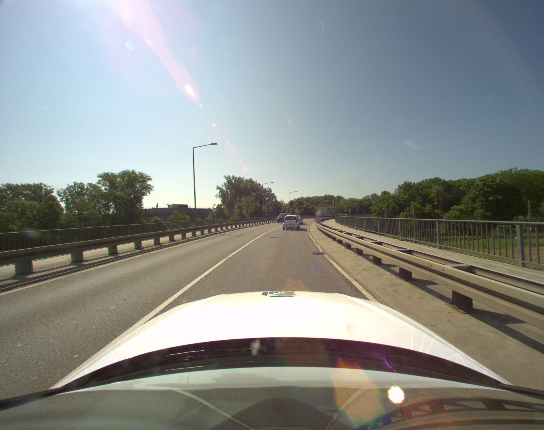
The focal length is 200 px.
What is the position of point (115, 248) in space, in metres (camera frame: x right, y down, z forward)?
(-6.25, 1.35, 7.94)

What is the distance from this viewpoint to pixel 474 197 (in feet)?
257

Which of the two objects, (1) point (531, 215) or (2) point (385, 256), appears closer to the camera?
(2) point (385, 256)

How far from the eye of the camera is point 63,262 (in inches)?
253

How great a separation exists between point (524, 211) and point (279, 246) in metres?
109

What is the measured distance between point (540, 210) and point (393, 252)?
108 meters

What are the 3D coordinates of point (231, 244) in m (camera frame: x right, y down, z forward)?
(-2.33, 1.58, 10.73)

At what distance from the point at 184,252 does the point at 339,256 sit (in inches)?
243

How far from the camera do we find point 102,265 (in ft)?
20.7

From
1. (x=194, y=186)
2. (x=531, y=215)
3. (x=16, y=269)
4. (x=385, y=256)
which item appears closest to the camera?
(x=385, y=256)

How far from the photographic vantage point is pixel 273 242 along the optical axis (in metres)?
11.1

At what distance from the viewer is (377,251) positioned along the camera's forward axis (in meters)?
4.81

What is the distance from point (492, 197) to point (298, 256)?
102 metres

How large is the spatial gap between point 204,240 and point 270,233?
5791mm

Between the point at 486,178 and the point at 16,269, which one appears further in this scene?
the point at 486,178

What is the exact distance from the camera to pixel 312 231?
17.1 metres

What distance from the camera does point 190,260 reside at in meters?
6.83

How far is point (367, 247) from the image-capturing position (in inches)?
212

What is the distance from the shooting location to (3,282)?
4.58 metres

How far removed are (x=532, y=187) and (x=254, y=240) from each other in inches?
4699

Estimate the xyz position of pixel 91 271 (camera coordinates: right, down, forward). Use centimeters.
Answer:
(-521, 160, 574)

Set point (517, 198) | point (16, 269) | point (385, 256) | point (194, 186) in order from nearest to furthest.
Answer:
1. point (385, 256)
2. point (16, 269)
3. point (194, 186)
4. point (517, 198)

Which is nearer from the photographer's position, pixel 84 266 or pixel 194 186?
pixel 84 266
